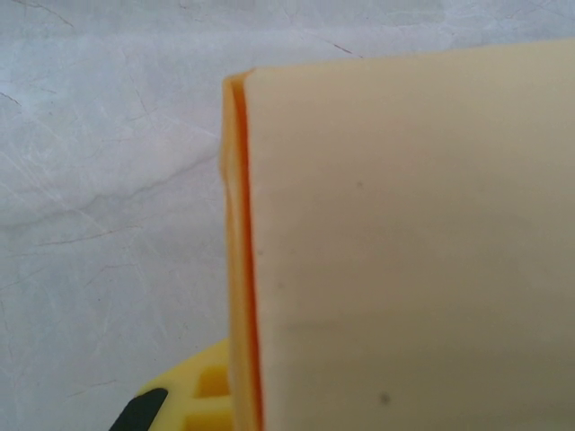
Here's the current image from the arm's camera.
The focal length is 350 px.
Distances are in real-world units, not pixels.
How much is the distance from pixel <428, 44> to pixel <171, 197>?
14.2 centimeters

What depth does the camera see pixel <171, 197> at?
14.7 centimeters

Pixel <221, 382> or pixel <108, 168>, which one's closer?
Pixel <221, 382>

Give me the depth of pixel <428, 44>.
17.1 centimeters

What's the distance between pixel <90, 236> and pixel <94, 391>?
5.8 centimeters

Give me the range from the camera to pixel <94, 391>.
12.0 centimeters

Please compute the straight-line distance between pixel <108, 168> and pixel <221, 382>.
11.9 centimeters

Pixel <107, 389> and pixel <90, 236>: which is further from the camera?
Pixel <90, 236>

